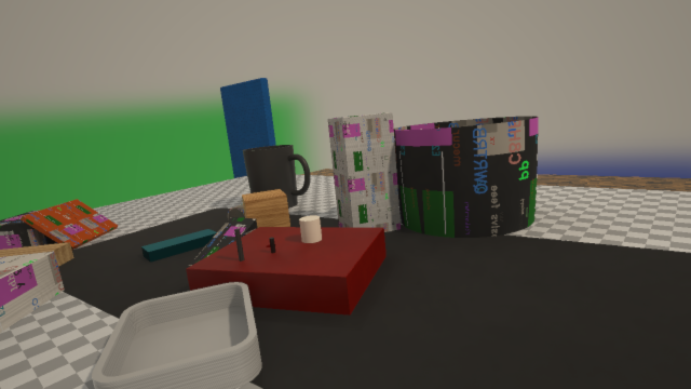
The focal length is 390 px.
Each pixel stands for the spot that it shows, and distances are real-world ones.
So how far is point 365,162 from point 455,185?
10.4cm
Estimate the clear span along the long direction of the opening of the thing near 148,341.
9.2cm
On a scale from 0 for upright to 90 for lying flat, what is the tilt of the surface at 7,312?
0°
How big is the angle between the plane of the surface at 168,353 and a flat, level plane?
0°
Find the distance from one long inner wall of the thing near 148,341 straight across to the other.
7.9cm
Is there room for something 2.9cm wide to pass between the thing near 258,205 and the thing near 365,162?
Yep
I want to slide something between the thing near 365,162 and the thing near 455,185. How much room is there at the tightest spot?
0.6cm
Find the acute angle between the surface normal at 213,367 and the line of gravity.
90°
